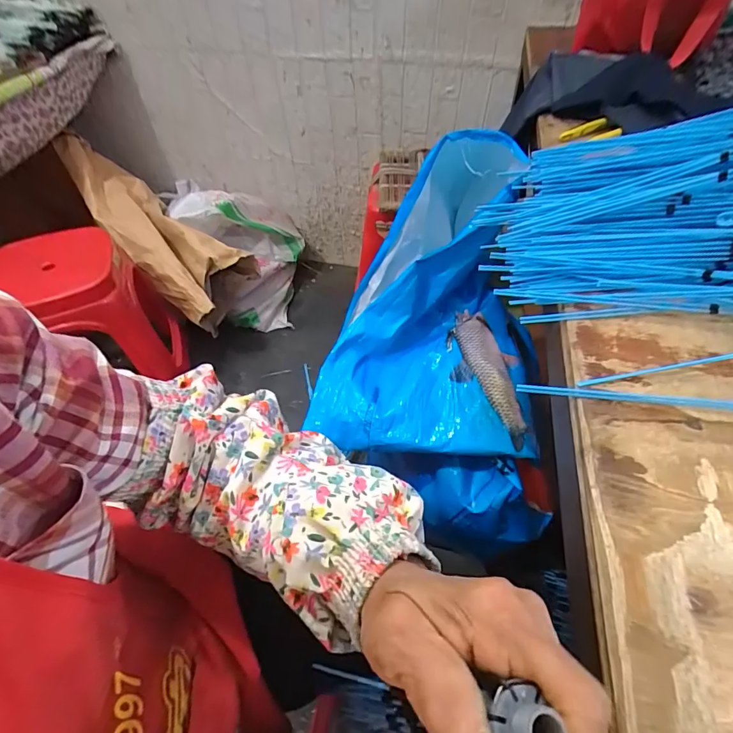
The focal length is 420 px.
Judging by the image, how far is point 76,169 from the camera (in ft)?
3.967

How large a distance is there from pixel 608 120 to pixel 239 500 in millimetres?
739

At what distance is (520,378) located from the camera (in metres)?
0.596

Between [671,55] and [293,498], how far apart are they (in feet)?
3.025

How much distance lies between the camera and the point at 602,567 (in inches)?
9.43

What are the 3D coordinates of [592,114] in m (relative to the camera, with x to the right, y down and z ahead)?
(0.350, -0.390, 0.653)

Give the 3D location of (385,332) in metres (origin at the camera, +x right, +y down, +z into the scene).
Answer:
(0.030, -0.051, 0.642)

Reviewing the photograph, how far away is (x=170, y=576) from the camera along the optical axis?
0.348 meters

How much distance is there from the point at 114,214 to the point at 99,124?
0.445m

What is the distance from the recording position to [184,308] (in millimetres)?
1240

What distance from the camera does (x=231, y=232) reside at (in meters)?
1.425

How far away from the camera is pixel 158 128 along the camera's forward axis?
4.521ft

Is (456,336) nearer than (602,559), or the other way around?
(602,559)

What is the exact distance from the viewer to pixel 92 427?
0.236 meters

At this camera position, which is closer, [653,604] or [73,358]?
[653,604]

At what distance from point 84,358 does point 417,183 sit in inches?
17.70

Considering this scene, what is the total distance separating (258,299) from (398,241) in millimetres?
948

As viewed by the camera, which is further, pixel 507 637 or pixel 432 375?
pixel 432 375

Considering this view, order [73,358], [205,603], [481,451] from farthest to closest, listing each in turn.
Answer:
[481,451] > [205,603] > [73,358]

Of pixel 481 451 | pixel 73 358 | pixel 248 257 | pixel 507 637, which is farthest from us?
pixel 248 257

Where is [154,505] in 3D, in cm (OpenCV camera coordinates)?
(-14.3, 9.4, 28.5)

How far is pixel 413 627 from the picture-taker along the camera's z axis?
6.36 inches

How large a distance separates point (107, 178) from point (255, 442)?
1.328 meters
